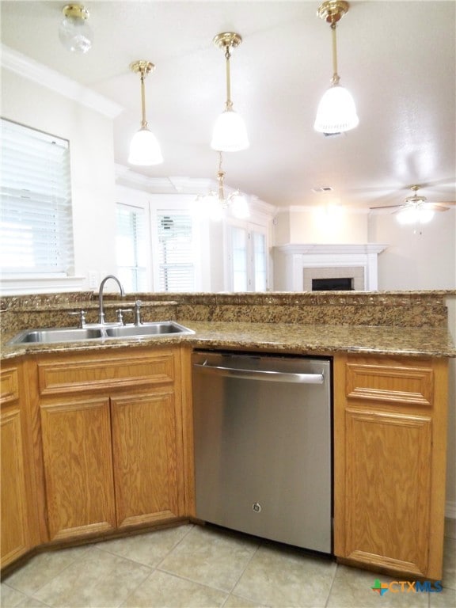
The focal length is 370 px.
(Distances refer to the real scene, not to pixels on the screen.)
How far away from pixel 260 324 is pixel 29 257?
145cm

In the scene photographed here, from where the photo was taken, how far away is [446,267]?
654 cm

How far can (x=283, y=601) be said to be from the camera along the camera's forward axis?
137 cm

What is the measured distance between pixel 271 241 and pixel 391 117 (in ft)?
11.9

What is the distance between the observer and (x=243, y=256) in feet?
18.4

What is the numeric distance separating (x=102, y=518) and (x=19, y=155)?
6.58 feet

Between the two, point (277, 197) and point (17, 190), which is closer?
point (17, 190)

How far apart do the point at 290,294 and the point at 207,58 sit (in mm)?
1395

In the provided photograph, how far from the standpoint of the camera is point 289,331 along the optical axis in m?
1.83

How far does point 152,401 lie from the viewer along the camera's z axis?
5.53 ft

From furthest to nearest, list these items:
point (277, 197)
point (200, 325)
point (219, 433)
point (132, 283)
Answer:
point (277, 197)
point (132, 283)
point (200, 325)
point (219, 433)

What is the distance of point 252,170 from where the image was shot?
4375mm

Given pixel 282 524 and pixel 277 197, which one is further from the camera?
pixel 277 197

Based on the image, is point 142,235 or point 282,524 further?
point 142,235

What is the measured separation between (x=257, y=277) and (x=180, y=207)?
6.25ft

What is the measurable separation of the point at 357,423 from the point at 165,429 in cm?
84

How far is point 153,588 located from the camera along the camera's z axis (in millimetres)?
1429

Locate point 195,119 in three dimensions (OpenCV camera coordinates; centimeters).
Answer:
(-25, -144, 293)

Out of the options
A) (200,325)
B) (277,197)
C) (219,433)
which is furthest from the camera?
(277,197)

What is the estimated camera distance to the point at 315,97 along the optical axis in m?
2.64

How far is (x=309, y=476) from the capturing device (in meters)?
1.51

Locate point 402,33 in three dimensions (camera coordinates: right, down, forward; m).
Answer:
(0.91, -1.41, 1.96)

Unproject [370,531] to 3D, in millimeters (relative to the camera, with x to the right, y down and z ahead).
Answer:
(547, 876, 1440)
